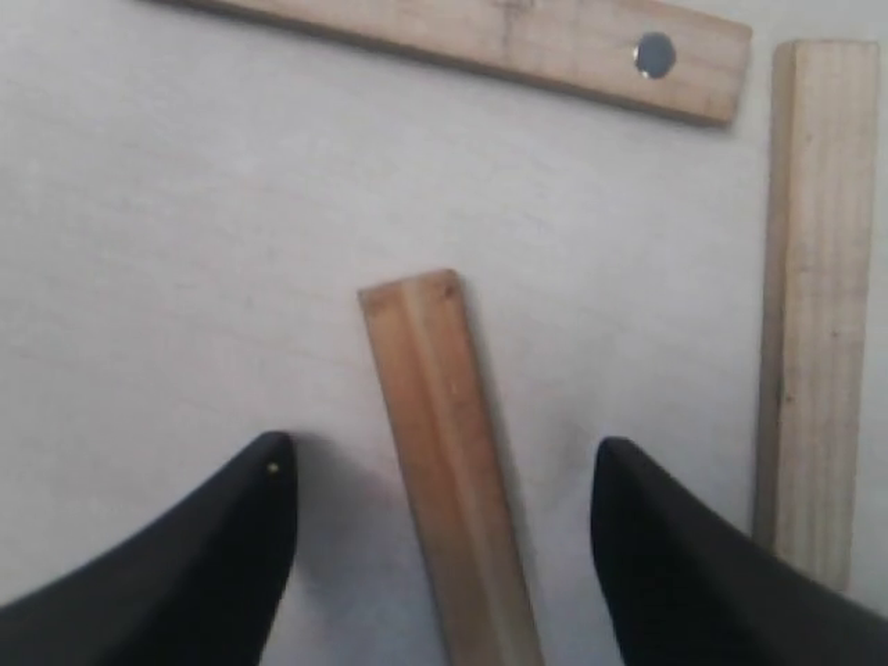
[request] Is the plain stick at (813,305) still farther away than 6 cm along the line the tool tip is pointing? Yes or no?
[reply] no
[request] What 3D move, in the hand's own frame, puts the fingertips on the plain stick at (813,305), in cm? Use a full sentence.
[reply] The TCP reaches the plain stick at (813,305) after a tool-frame translation of 7.2 cm right, 2.3 cm up and 2.8 cm forward.
